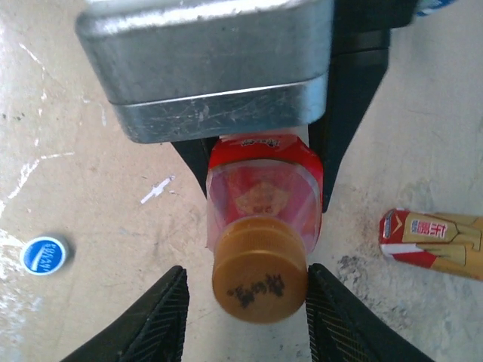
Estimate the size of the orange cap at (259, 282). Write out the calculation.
Real size ≈ 3.2 cm
Opposite edges: (259, 217), (259, 323)
Size in the image = 323 - 217 = 106 px
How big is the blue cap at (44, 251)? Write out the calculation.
Real size ≈ 2.9 cm
Opposite edges: (44, 235), (44, 274)
Size in the image = 274 - 235 = 39 px
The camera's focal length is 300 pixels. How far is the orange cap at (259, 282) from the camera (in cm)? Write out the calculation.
Distance = focal length * real size / size in the image = 300 * 3.2 / 106 = 9.1 cm
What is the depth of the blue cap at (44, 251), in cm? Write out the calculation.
Distance = focal length * real size / size in the image = 300 * 2.9 / 39 = 22.3 cm
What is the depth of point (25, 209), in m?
0.226
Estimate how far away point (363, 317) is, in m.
0.061
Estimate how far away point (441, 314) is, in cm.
43.3
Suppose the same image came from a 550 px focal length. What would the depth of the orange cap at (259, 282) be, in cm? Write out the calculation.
Distance = focal length * real size / size in the image = 550 * 3.2 / 106 = 16.6 cm
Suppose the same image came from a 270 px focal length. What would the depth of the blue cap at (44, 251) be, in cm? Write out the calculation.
Distance = focal length * real size / size in the image = 270 * 2.9 / 39 = 20.1 cm
